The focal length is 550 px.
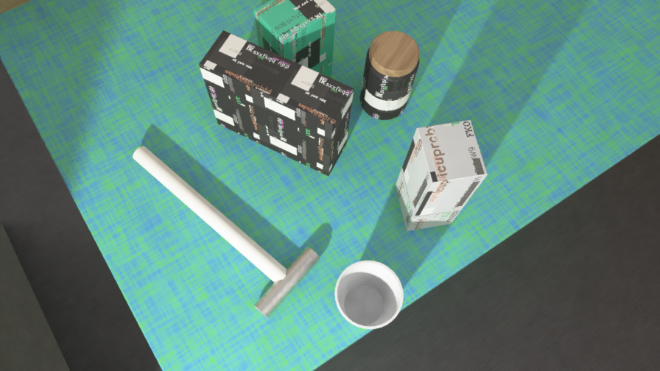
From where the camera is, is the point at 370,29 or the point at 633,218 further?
the point at 633,218

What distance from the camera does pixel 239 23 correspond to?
956 mm

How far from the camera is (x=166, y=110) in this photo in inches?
34.90

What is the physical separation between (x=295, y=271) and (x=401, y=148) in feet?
0.868

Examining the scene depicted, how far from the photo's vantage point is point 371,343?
1375mm

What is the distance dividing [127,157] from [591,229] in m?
1.230

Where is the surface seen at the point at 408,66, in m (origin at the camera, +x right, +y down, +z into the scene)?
(0.110, -0.166, 0.769)

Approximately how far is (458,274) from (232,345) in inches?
33.11

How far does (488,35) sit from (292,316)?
1.925 ft

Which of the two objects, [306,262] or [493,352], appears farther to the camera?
[493,352]

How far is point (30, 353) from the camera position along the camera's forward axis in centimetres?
116.9

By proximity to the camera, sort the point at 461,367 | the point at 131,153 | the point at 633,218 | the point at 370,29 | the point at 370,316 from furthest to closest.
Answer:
the point at 633,218 → the point at 461,367 → the point at 370,29 → the point at 131,153 → the point at 370,316

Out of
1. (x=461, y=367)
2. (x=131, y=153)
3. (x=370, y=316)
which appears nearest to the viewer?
(x=370, y=316)

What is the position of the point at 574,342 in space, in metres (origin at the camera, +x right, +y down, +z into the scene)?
(0.618, 0.397, 1.392)

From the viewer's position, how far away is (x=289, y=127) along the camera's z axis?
766 mm

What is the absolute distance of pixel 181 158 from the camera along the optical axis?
85.5 centimetres

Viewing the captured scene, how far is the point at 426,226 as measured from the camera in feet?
2.679

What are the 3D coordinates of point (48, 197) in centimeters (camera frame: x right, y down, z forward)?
(-76.3, 3.3, 149.2)

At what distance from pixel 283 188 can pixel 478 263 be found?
2.625 ft

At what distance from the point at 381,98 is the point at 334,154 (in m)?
0.112

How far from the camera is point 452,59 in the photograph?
0.942 meters

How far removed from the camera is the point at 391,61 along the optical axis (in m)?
0.772
